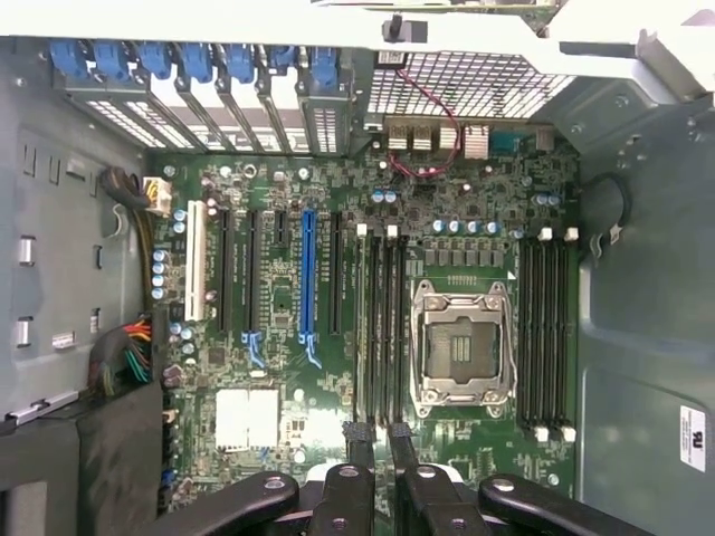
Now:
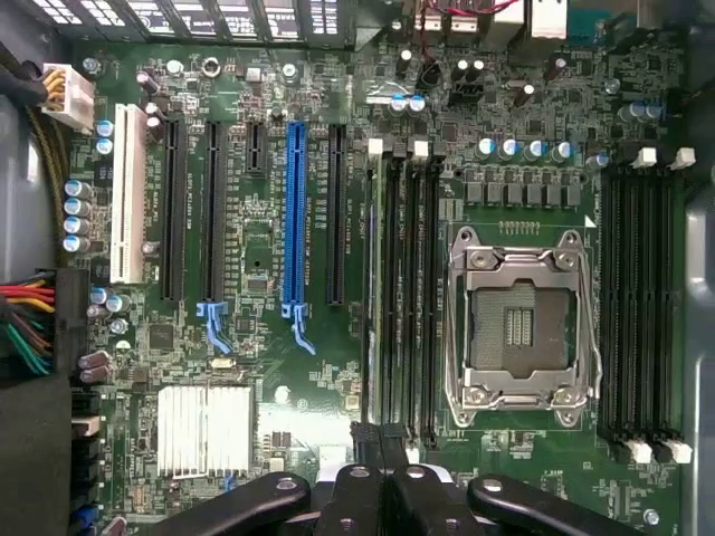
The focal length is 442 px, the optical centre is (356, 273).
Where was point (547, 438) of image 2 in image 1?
[481, 425]
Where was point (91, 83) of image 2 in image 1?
[168, 183]
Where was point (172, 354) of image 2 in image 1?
[224, 367]
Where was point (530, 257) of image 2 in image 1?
[468, 301]
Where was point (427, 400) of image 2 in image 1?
[397, 398]
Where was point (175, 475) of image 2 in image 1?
[227, 449]
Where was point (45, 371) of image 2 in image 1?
[145, 379]
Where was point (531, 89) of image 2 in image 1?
[468, 187]
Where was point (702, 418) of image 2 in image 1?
[586, 411]
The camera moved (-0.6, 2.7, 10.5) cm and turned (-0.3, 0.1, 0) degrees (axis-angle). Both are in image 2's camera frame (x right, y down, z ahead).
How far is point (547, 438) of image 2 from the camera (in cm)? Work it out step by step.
In image 1: (481, 425)
Lens distortion: small
With the camera's turn undone = (481, 425) rotated by (0.3, -0.1, 0) degrees = (480, 422)
Parallax in x = 480 - 547 = -67 px
Pixels from centre = 480 - 356 = 124 px
Depth = (focal length × move right - pixels from centre × move ahead) / parallax = (442 × (-0.6) - 124 × 10.5) / (-67) = (-265.2 - 1302) / (-67) = -1567.2 / (-67) = 23.4 cm
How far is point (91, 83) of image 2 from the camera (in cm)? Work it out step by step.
In image 1: (168, 183)
Lens distortion: small
With the camera's turn undone = (168, 183) rotated by (0.3, -0.1, 0) degrees = (167, 181)
Parallax in y = 181 - 83 = 98 px
Pixels from centre = 181 - 273 = -92 px
Depth = (focal length × move down - pixels from centre × move ahead) / parallax = (442 × 2.7 - (-92) × 10.5) / 98 = (1193.4 - (-966)) / 98 = 2159.4 / 98 = 22.0 cm
